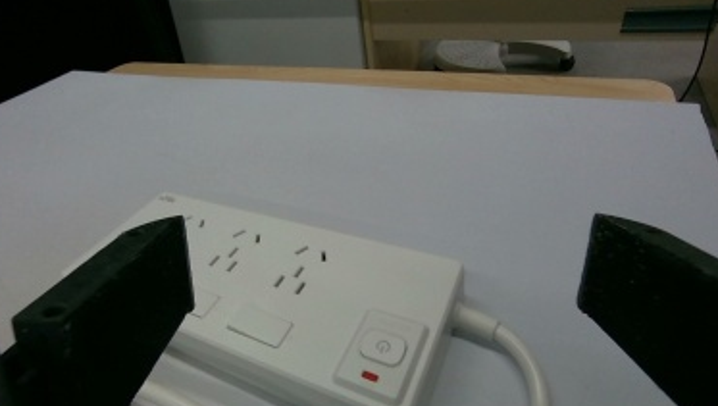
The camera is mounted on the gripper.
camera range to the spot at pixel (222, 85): 515 mm
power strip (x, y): (287, 304)
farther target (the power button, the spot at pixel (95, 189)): The spot at pixel (95, 189)
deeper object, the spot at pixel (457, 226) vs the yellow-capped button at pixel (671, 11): Not found
